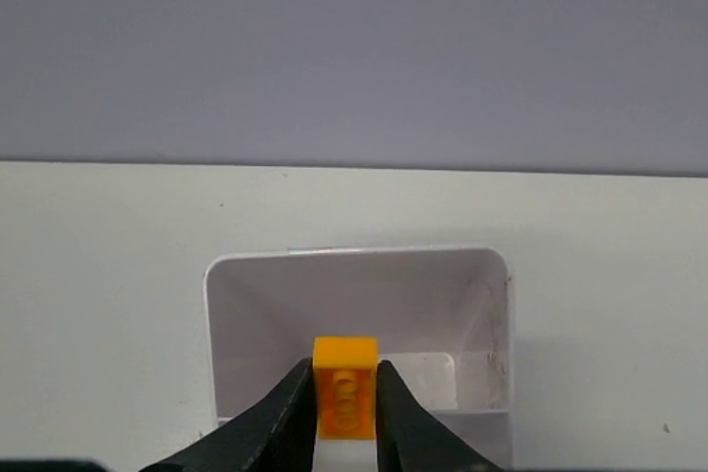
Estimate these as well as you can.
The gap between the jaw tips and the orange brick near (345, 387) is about 2.9 cm.
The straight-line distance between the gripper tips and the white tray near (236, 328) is 5.8 cm.
